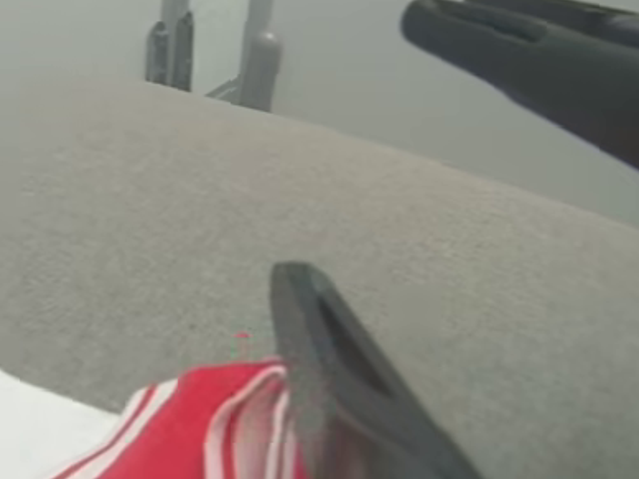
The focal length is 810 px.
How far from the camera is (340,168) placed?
20.54 inches

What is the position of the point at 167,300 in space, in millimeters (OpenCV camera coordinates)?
(-67, 27, 354)

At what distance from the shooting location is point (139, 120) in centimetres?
54.7

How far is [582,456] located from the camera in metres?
0.335

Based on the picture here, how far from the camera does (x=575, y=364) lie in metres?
0.383

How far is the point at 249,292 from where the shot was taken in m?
0.376

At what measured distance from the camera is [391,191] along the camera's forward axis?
50.0 cm

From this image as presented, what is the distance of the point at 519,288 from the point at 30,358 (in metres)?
0.246

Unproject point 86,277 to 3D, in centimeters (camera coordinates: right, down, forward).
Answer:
(-10.3, 1.8, 35.2)

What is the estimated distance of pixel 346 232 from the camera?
1.473 ft

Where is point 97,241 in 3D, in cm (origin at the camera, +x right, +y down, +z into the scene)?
(-10.7, 0.1, 38.4)

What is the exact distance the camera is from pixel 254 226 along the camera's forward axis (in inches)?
17.06

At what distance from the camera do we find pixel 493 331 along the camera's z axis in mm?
393
